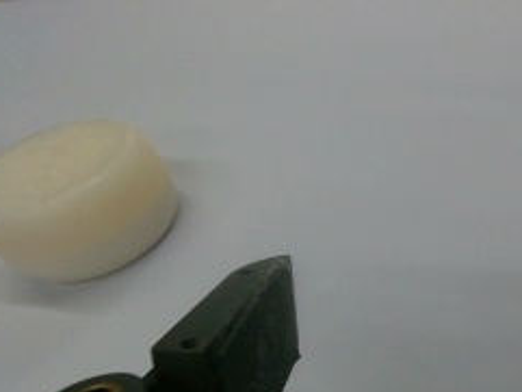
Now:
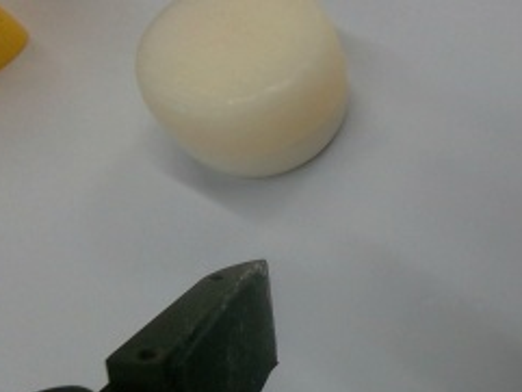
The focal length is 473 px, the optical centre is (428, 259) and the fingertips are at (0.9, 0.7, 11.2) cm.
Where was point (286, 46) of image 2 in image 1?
[100, 154]
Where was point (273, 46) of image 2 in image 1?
[89, 156]
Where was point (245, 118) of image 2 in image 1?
[65, 212]
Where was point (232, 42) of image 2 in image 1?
[52, 162]
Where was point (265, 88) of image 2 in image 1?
[81, 185]
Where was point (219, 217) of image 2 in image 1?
[60, 320]
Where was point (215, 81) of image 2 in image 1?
[34, 190]
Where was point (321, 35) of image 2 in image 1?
[132, 141]
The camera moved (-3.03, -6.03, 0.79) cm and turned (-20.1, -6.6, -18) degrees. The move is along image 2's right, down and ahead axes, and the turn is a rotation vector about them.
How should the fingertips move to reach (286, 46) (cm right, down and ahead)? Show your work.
Match in image 1: (100, 154)
Lens distortion: small
With the camera's turn undone = (100, 154) rotated by (20.1, 6.6, 18) degrees = (201, -133)
Shift in y = -133 - 46 = -179 px
Pixels from centre = -133 - 259 = -392 px
Depth = (focal length * move down - pixels from centre * move ahead) / shift = (473 * (-6.03) - (-392) * 0.79) / (-179) = (-2852.19 - (-309.68)) / (-179) = -2542.51 / (-179) = 14.2 cm
Right of the camera = (x - centre x) * depth / focal length = (286 - 428) * 14.2 / 473 = -4.3 cm
Down from the camera = (y - centre y) * depth / focal length = (46 - 259) * 14.2 / 473 = -6.4 cm
Offset = (right, down, depth) - fingertips = (-4.3, -6.4, 14.2) - (0.9, 0.7, 11.2) = (-5.2, -7.1, 3.0) cm
Between the fingers? no
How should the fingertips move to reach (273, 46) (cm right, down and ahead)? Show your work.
Match in image 1: (89, 156)
Lens distortion: small
With the camera's turn undone = (89, 156) rotated by (20.1, 6.6, 18) degrees = (190, -134)
Shift in y = -134 - 46 = -180 px
Pixels from centre = -134 - 259 = -393 px
Depth = (focal length * move down - pixels from centre * move ahead) / shift = (473 * (-6.03) - (-393) * 0.79) / (-180) = (-2852.19 - (-310.47)) / (-180) = -2541.72 / (-180) = 14.1 cm
Right of the camera = (x - centre x) * depth / focal length = (273 - 428) * 14.1 / 473 = -4.6 cm
Down from the camera = (y - centre y) * depth / focal length = (46 - 259) * 14.1 / 473 = -6.3 cm
Offset = (right, down, depth) - fingertips = (-4.6, -6.3, 14.1) - (0.9, 0.7, 11.2) = (-5.5, -7.0, 2.9) cm
Between the fingers? no
